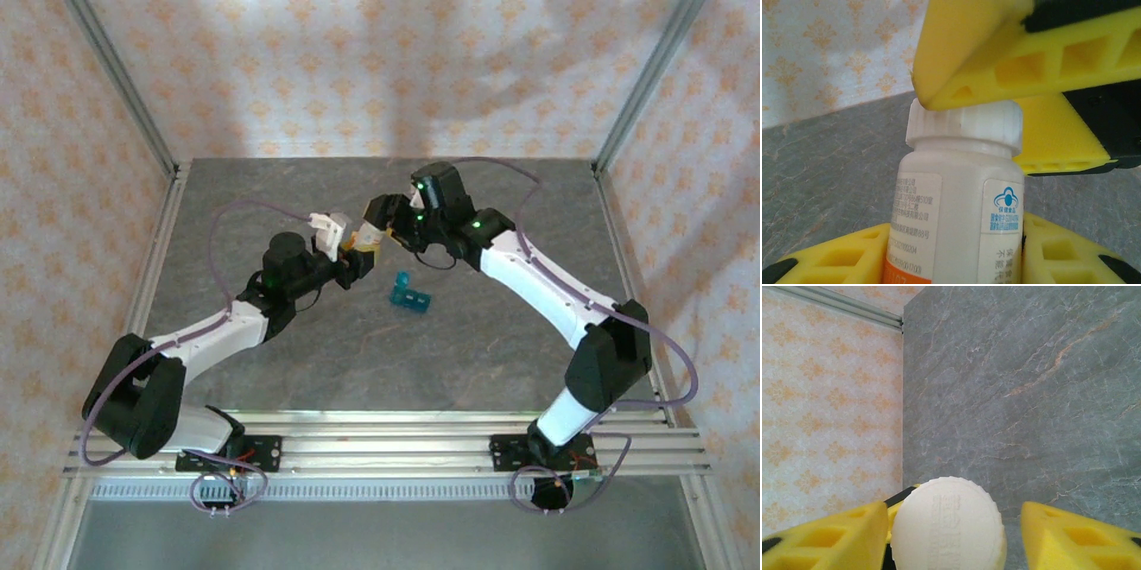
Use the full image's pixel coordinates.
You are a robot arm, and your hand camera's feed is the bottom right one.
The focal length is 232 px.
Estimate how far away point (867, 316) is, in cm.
66.6
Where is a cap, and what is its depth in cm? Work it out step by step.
Pixel: (948, 525)
Opposite edges: (893, 523), (1002, 523)
Size in pixels = 1002 - 893 = 109 px
Actual size: about 4.3 cm
Depth = focal length * actual size / size in pixels = 232 * 4.3 / 109 = 9.2 cm
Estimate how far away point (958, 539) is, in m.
0.085
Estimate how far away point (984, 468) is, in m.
0.410
